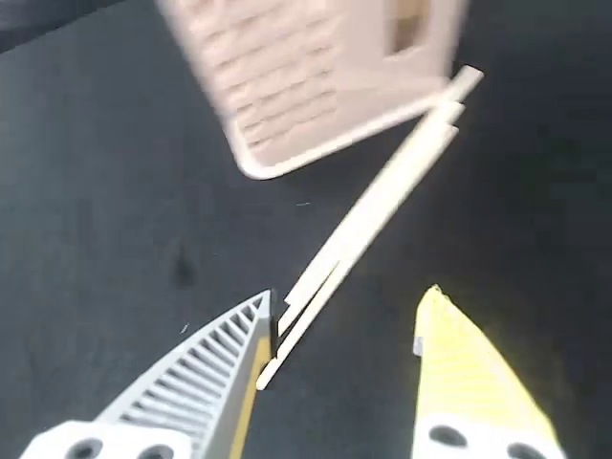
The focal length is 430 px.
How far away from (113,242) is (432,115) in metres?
0.208

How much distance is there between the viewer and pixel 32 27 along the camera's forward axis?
0.344 metres

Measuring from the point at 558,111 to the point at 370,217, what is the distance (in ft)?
0.395

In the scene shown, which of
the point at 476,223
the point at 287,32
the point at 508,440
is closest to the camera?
the point at 508,440

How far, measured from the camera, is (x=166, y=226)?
266 mm

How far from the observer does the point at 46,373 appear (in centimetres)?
25.2

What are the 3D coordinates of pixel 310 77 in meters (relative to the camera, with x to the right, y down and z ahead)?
(0.008, -0.076, 0.227)

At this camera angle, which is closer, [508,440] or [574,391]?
[508,440]

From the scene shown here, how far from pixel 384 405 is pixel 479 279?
7.9cm

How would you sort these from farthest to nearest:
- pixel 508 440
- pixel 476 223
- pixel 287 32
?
pixel 476 223
pixel 287 32
pixel 508 440

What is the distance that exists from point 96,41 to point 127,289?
0.636 feet

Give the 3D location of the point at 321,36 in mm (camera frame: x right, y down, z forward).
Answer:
(13, -89, 208)

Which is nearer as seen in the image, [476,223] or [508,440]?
[508,440]

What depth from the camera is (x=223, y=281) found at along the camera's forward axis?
0.248 m

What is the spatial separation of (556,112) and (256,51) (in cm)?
17.0

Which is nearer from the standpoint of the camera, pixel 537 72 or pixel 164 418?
pixel 164 418

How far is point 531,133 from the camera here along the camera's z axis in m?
0.242

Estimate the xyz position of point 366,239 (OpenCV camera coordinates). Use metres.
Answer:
(0.040, 0.009, 0.240)

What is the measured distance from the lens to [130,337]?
0.249 m

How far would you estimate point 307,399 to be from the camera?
0.725ft

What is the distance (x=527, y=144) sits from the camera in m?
0.241

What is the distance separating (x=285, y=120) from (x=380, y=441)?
0.173 m

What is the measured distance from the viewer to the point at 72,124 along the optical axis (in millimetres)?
305
